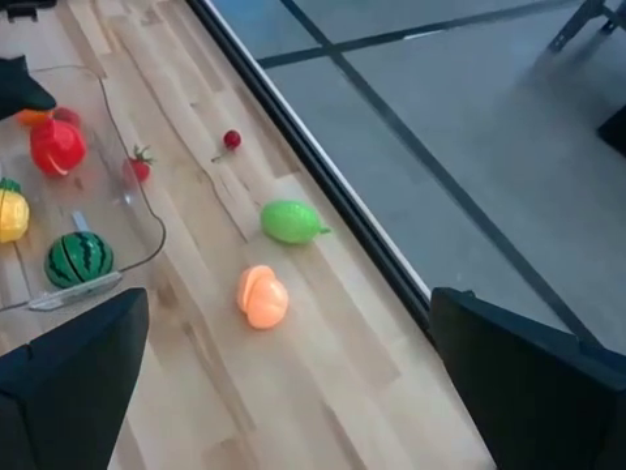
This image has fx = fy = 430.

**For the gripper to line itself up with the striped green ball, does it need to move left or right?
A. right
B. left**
B. left

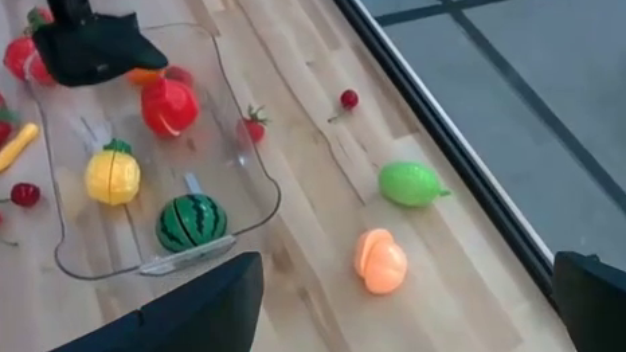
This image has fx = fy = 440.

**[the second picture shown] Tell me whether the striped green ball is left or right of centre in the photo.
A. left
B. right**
A. left

